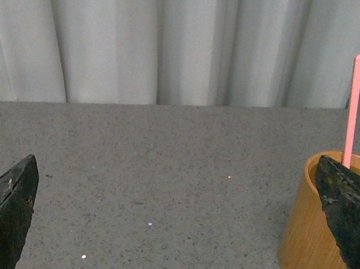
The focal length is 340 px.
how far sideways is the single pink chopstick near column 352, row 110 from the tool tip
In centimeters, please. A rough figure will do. Estimate: 19 cm to the right.
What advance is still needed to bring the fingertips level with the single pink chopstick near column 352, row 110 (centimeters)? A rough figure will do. 19 cm ahead.
